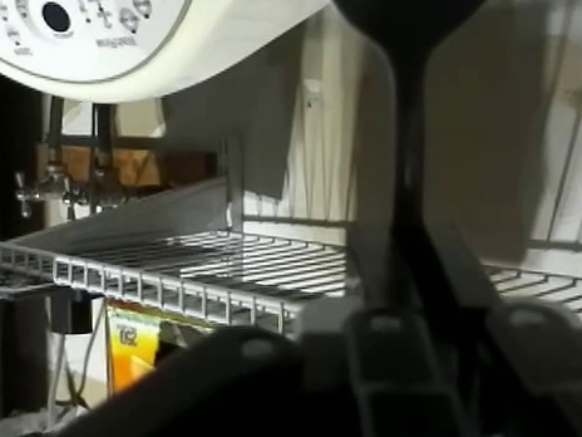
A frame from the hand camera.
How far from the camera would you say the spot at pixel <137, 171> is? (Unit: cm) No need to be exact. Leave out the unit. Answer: 117
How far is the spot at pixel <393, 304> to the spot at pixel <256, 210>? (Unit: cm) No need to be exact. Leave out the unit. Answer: 92
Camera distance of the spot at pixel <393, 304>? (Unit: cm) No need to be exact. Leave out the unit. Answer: 14
